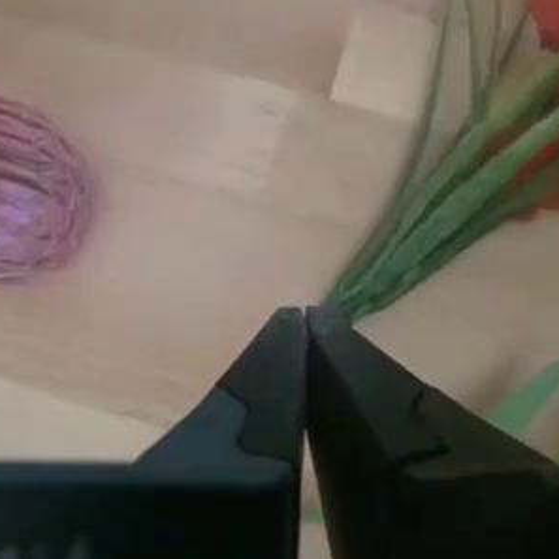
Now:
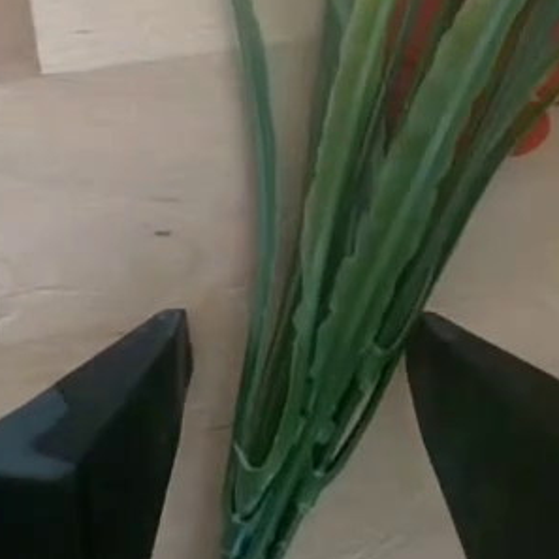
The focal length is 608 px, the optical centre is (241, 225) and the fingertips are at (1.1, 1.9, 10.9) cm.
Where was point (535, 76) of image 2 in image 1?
[536, 188]
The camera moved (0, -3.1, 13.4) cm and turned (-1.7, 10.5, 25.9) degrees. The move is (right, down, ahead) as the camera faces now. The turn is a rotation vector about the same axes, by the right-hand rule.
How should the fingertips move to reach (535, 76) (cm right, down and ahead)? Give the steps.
Same point in image 1: (536, 188)
Lens distortion: small
With the camera's turn undone = (536, 188) rotated by (1.7, -10.5, -25.9) degrees = (367, 79)
Parallax in x = 367 - 535 = -168 px
Pixels from centre = 367 - 241 = 126 px
Depth = (focal length * move right - pixels from centre * move ahead) / parallax = (608 * 0 - 126 * 13.4) / (-168) = (0 - 1688.4) / (-168) = -1688.4 / (-168) = 10.1 cm
Right of the camera = (x - centre x) * depth / focal length = (535 - 241) * 10.1 / 608 = 4.9 cm
Down from the camera = (y - centre y) * depth / focal length = (76 - 225) * 10.1 / 608 = -2.5 cm
From the fingertips = (right, down, depth) - fingertips = (4.9, -2.5, 10.1) - (1.1, 1.9, 10.9) = (3.8, -4.4, -0.8) cm
Would closing now pinch that exact spot? no
